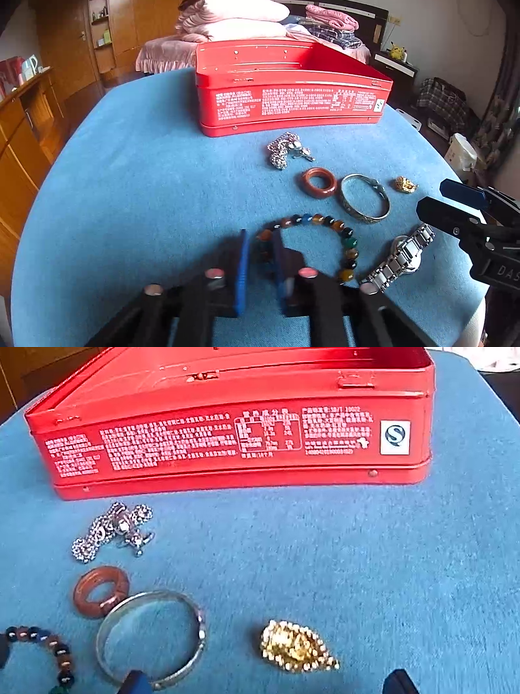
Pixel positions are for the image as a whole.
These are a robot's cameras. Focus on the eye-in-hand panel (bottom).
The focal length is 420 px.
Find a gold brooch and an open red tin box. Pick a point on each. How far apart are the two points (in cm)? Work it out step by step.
Gold brooch: at (297, 648), depth ≈ 15.5 cm
Open red tin box: at (240, 435), depth ≈ 21.6 cm
Gap in the image plane ≈ 10.5 cm
Depth gap = 21.6 − 15.5 = 6.1 cm
Distance = √(gap in the image plane² + depth gap²) = √(10.5² + 6.1²) = 12.1 cm
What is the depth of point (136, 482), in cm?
24.8
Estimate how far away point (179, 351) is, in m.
0.390
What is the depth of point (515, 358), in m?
1.005
